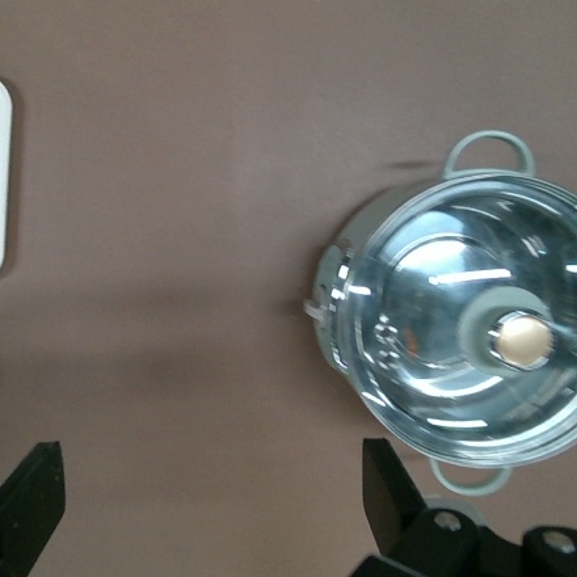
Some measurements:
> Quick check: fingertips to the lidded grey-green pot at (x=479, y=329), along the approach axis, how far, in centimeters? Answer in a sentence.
Looking down the gripper's axis, the fingertips are behind the lidded grey-green pot at (x=479, y=329) by 20.4cm.
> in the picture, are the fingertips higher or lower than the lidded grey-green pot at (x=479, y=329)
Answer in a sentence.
In the picture, the fingertips appear lower than the lidded grey-green pot at (x=479, y=329).
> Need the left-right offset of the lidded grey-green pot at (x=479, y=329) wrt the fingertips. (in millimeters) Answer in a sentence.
In the left-right direction, the lidded grey-green pot at (x=479, y=329) is displaced from the claw by 183mm to the right.
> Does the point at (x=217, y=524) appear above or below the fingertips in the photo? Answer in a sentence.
The point at (x=217, y=524) appears below the fingertips in the photo.
